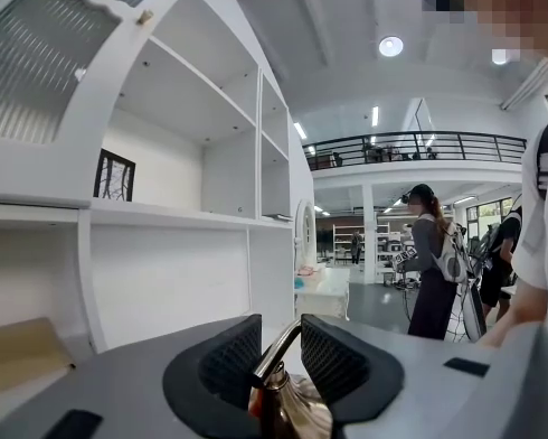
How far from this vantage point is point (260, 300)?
82.2cm

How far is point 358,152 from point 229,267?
17.340 ft

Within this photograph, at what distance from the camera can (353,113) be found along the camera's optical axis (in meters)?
4.678

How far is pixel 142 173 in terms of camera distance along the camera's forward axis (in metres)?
0.417

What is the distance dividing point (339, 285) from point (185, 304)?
1.312 m

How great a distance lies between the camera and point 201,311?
56.1 cm

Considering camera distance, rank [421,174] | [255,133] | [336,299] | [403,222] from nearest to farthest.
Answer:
[255,133]
[336,299]
[421,174]
[403,222]

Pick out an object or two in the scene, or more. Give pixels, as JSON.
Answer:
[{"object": "lamp", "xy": [286, 417]}]

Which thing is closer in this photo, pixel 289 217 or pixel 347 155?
pixel 289 217

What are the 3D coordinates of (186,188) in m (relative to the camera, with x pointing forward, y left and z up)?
(0.560, 0.309, 0.111)

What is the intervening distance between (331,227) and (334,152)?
2.360m

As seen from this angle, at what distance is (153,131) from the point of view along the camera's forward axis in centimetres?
44.0

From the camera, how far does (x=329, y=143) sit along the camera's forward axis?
5.042m

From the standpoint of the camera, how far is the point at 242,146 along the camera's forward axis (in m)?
0.547

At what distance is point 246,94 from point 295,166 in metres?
1.276

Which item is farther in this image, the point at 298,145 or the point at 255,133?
the point at 298,145

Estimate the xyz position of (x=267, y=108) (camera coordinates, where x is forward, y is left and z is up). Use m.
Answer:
(0.811, 0.036, 0.587)

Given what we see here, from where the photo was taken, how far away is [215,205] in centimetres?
58.1
